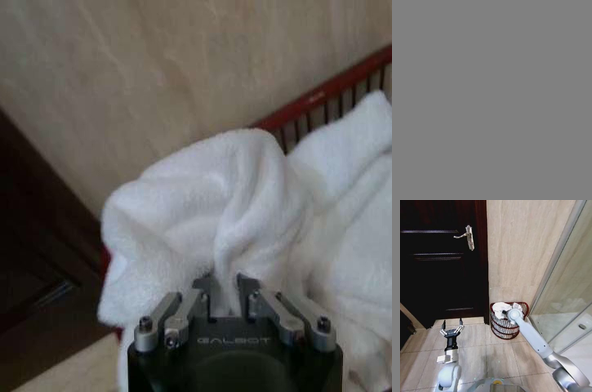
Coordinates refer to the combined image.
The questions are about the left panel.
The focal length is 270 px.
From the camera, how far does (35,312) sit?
0.568 metres

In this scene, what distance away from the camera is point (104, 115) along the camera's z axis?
0.262 m

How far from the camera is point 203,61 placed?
251 mm

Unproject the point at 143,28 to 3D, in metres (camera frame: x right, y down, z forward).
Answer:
(-0.045, -0.107, 0.228)

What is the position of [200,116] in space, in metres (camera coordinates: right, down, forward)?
(0.005, -0.064, 0.281)

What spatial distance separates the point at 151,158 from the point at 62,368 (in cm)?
63.6

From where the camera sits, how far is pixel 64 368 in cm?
70.9

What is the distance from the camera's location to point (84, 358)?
0.697 m

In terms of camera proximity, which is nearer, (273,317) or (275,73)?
(273,317)

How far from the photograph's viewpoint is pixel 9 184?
25.8cm

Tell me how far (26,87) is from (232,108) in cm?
19.1

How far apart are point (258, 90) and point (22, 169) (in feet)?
0.779

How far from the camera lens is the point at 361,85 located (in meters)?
0.283

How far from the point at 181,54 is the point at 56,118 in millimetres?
126

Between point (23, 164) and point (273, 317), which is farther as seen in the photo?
point (23, 164)

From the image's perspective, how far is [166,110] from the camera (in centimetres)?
27.1

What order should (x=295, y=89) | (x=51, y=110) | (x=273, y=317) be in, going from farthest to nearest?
(x=295, y=89) → (x=51, y=110) → (x=273, y=317)
